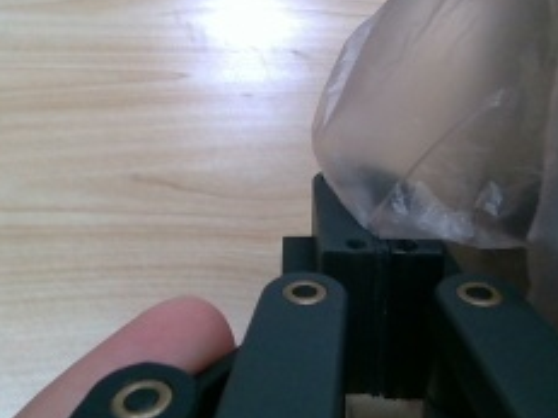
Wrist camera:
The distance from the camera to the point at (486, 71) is 0.093m.
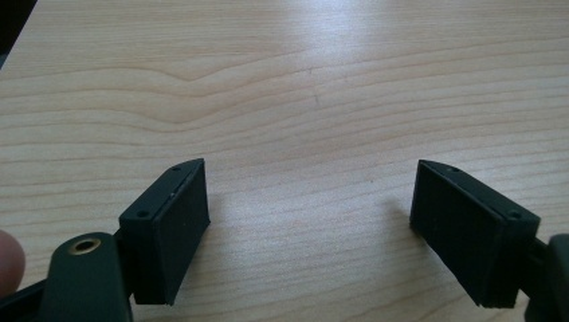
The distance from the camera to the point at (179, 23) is 0.158m.
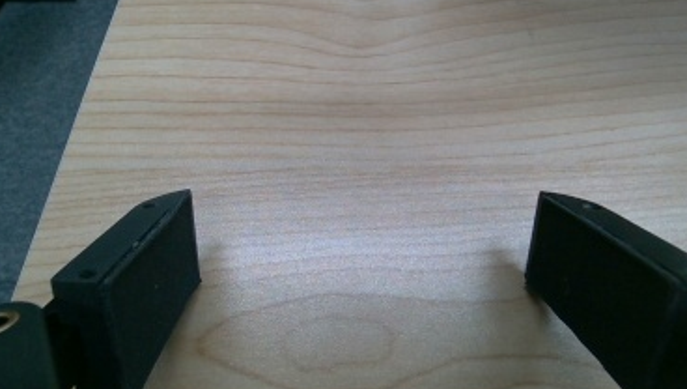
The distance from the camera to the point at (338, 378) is 0.092m.
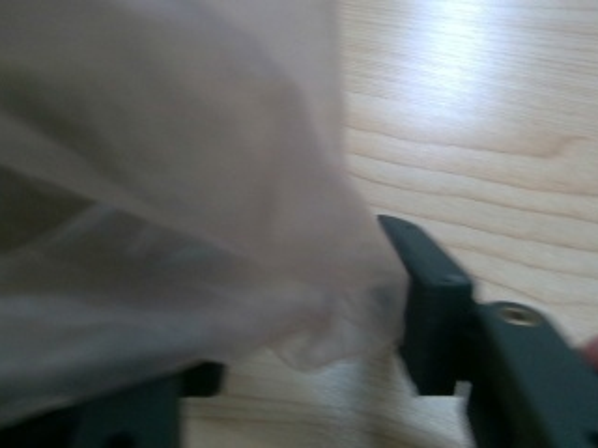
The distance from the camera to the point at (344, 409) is 0.097m.
